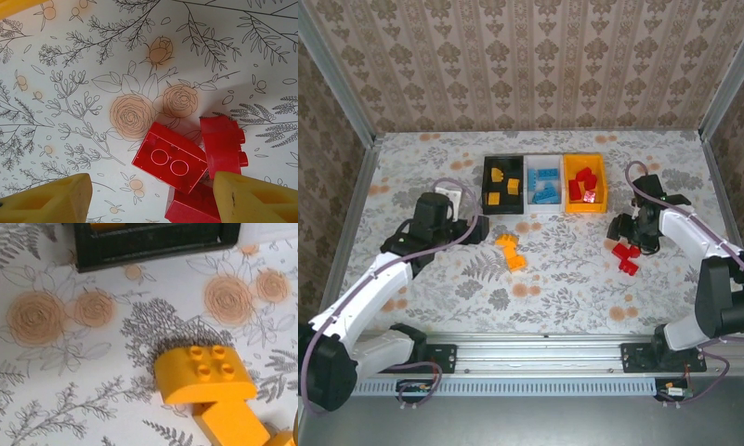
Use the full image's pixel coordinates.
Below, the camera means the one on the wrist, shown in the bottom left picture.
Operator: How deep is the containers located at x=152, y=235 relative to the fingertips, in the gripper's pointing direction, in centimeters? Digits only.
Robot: 16.5
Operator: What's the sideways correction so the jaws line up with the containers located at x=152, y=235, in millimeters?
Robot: right 27
